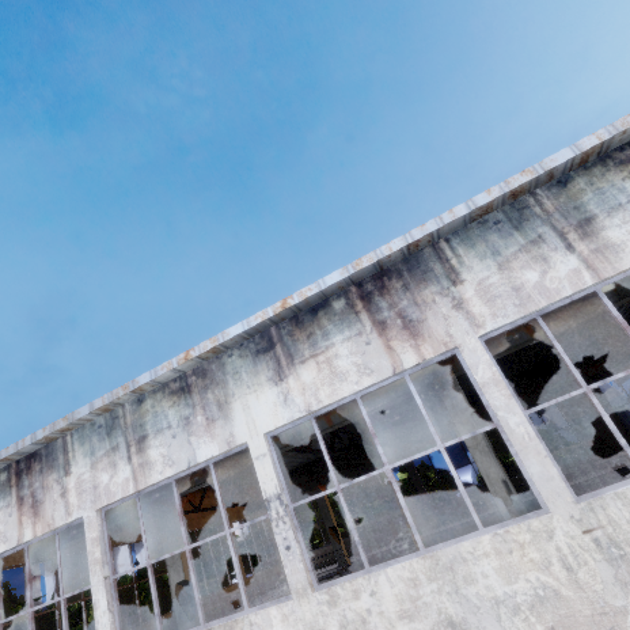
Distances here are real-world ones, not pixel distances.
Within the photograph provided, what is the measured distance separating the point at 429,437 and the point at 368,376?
50.2 feet

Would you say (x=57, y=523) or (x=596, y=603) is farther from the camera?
(x=57, y=523)

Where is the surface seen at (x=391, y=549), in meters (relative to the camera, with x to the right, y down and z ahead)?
(3.57, 11.18, 20.88)

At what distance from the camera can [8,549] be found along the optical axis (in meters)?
9.09

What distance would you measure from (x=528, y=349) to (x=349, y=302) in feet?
48.0

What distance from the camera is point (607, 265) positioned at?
22.9ft

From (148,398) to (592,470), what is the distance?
844 inches

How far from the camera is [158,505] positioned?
432 inches

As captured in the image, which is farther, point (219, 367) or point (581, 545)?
point (219, 367)

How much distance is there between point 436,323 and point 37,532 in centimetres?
942

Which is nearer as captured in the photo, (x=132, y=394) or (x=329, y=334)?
(x=329, y=334)

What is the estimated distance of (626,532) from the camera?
5.89 m

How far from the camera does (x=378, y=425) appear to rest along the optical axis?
23.4 meters

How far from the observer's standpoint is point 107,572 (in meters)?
8.25

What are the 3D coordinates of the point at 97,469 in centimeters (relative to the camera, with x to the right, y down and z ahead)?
(-470, 333, 897)

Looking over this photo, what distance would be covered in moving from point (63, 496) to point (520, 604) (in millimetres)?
8786

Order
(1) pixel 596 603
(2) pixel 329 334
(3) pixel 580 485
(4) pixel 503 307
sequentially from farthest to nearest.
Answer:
(3) pixel 580 485, (2) pixel 329 334, (4) pixel 503 307, (1) pixel 596 603

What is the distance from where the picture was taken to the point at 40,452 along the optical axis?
31.6ft

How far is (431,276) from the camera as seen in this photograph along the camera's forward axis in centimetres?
785

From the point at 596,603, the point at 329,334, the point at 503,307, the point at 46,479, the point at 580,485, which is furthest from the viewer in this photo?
the point at 580,485

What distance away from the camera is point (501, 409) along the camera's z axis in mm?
6815

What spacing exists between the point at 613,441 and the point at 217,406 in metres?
21.0

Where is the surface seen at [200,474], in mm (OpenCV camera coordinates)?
(-3080, 4260, 11293)
